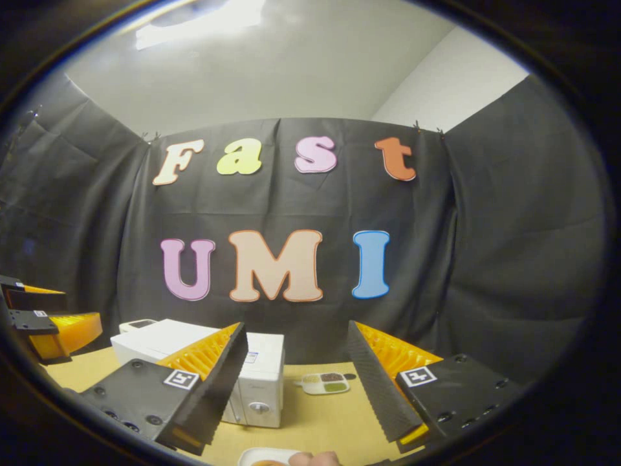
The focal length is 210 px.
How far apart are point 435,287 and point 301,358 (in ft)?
2.261

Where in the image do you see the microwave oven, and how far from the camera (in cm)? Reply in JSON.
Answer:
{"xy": [264, 382], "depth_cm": 28.7}

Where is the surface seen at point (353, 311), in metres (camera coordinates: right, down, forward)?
(0.175, 0.352, 0.761)

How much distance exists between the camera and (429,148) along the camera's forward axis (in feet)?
2.973

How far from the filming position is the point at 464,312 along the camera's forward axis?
26.55 inches

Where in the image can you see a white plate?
(267, 456)

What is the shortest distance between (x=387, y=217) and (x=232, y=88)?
6.032 ft

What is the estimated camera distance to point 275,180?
824 millimetres

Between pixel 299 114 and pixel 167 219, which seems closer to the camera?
pixel 167 219

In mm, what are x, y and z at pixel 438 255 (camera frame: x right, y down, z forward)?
(600, 117, 833)

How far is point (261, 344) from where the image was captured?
18.32 inches

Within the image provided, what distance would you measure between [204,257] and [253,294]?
260 millimetres

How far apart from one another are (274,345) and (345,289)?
0.387m

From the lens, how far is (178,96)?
1236mm

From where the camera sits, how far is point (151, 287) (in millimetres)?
712

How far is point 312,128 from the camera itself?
0.887 meters

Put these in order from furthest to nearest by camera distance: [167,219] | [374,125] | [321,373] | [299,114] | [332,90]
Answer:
[299,114]
[332,90]
[374,125]
[167,219]
[321,373]

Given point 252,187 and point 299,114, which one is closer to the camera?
point 252,187

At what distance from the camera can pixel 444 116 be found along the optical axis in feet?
3.028
